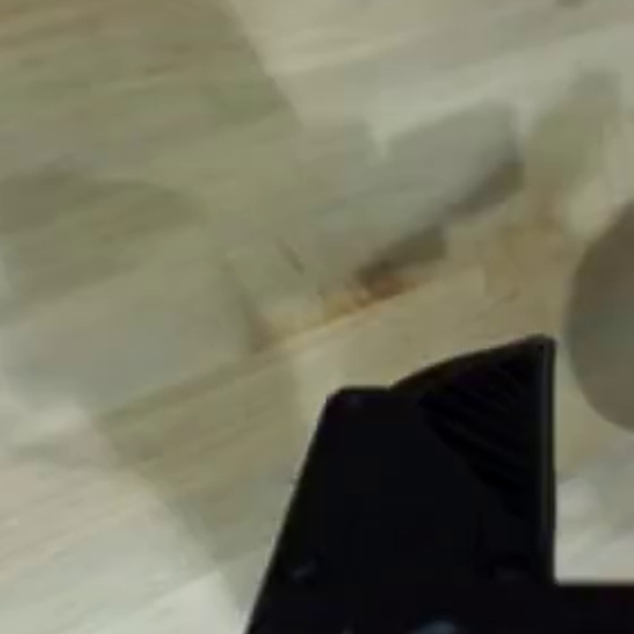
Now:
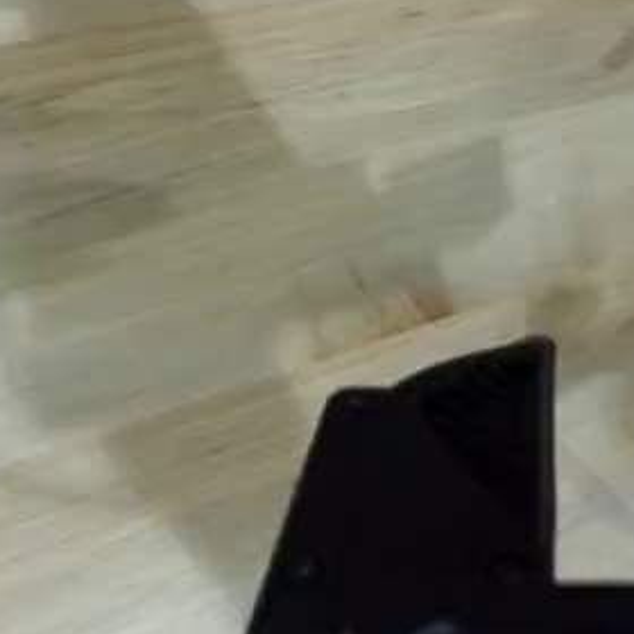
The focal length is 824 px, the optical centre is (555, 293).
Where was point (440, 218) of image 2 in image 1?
[382, 186]
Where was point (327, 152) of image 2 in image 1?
[244, 120]
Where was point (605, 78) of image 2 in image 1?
[561, 17]
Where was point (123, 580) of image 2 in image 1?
[58, 597]
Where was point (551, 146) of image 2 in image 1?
[503, 97]
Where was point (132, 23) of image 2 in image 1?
out of view
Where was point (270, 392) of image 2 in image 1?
[203, 388]
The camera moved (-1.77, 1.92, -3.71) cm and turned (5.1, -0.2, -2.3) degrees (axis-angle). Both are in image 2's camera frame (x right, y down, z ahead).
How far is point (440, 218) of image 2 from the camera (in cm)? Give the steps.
In image 1: (382, 186)
Lens distortion: small
With the camera's turn undone = (382, 186) rotated by (-5.1, 0.2, 2.3) degrees = (389, 253)
Disparity in x = 389 − 440 = -51 px
Pixels from centre = 389 − 555 = -166 px
Depth = (focal length × move right − pixels from centre × move ahead) ÷ disparity = (824 × (-1.77) − (-166) × (-3.71)) ÷ (-51) = (-1458.48 − 615.86) ÷ (-51) = -2074.34 ÷ (-51) = 40.7 cm
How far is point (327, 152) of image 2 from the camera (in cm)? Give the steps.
In image 1: (244, 120)
Lens distortion: small
With the camera's turn undone = (244, 120) rotated by (-5.1, 0.2, 2.3) degrees = (258, 184)
Disparity in x = 258 − 327 = -69 px
Pixels from centre = 258 − 555 = -297 px
Depth = (focal length × move right − pixels from centre × move ahead) ÷ disparity = (824 × (-1.77) − (-297) × (-3.71)) ÷ (-69) = (-1458.48 − 1101.87) ÷ (-69) = -2560.35 ÷ (-69) = 37.1 cm
